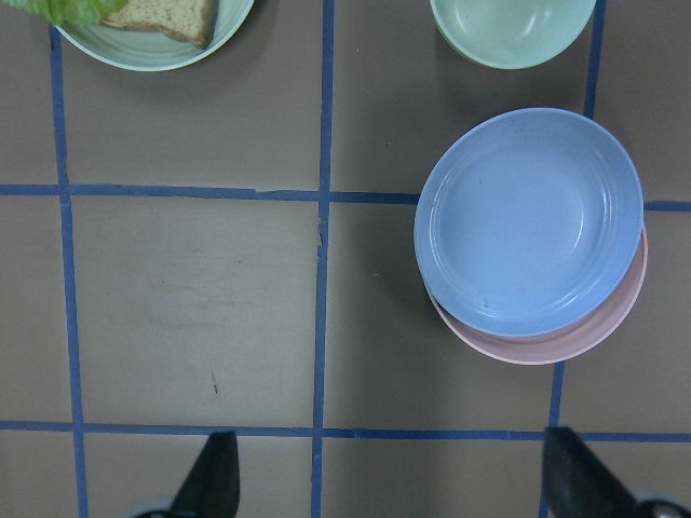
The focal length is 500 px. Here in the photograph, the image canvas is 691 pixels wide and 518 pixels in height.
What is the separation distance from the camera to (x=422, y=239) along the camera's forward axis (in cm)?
45.1

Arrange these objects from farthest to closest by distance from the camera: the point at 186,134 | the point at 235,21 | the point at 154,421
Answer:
the point at 154,421 → the point at 186,134 → the point at 235,21

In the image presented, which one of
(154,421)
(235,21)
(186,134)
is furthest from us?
(154,421)

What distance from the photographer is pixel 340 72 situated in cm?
45.8

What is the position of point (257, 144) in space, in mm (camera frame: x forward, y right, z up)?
(468, -87, 107)

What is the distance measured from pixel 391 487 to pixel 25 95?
20.74 inches

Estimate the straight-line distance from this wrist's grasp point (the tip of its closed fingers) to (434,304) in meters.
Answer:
0.313

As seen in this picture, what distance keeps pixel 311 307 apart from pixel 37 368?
285mm

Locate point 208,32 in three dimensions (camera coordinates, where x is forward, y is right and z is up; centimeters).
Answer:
(43.6, -12.3, 19.7)

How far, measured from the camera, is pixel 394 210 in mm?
483

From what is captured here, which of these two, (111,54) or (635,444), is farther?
(635,444)

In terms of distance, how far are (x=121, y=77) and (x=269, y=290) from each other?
23.9 cm

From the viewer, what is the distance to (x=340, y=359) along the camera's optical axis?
19.91 inches

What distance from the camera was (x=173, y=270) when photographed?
48.7 cm

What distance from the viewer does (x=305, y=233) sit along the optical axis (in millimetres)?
484

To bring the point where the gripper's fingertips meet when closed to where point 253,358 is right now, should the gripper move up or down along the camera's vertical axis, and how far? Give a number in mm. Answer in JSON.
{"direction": "down", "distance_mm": 43}

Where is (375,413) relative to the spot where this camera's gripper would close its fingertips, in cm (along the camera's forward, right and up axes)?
(35.5, 1.4, -10.3)

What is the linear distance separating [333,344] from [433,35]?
309 millimetres

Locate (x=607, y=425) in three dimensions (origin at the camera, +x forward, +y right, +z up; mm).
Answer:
(524, 270, -177)

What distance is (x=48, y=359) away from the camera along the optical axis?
501mm

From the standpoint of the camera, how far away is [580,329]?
1.571ft

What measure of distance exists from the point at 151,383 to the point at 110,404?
4.9 cm

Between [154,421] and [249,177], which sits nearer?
[249,177]

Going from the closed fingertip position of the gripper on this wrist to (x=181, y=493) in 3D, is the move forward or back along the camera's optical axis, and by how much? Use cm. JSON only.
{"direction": "back", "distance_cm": 4.7}

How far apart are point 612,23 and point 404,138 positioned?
8.47 inches

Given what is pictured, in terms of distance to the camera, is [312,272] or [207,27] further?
[312,272]

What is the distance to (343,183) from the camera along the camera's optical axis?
1.563ft
